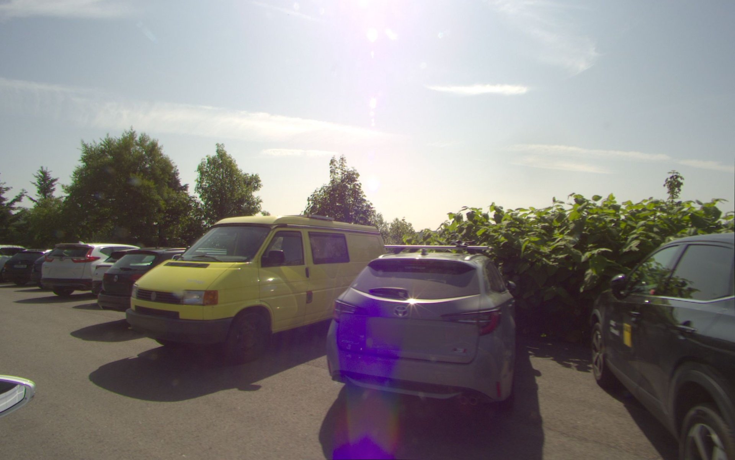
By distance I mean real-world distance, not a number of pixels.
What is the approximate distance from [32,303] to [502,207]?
39.1 ft

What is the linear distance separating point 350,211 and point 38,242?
79.2 feet

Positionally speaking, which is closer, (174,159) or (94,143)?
(94,143)

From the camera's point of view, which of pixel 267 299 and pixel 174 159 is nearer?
pixel 267 299

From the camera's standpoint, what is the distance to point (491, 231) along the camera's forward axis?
7.43 m

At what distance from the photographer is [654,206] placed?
606cm

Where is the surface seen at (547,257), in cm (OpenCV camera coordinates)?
(328, 35, 685)

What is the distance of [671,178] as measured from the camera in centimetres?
1034

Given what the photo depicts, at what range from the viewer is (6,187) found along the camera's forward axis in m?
32.8

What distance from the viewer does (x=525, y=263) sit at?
23.1ft

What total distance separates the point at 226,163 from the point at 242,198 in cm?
320

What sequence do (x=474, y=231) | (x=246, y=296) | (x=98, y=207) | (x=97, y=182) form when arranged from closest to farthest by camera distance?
(x=246, y=296) → (x=474, y=231) → (x=97, y=182) → (x=98, y=207)

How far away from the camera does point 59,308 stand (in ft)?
29.6

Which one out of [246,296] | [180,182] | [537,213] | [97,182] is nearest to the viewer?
[246,296]

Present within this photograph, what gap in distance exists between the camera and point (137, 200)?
72.6 feet

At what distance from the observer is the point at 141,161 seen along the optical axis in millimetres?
23343

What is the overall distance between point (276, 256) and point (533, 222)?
6.09 meters

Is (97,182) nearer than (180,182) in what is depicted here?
Yes

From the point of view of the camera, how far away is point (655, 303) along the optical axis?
107 inches

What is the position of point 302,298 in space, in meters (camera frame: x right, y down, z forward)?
(-1.00, 0.90, 5.74)

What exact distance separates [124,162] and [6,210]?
17.5 meters

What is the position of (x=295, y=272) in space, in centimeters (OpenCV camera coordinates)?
(-109, 52, 565)

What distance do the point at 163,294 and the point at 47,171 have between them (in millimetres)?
39192
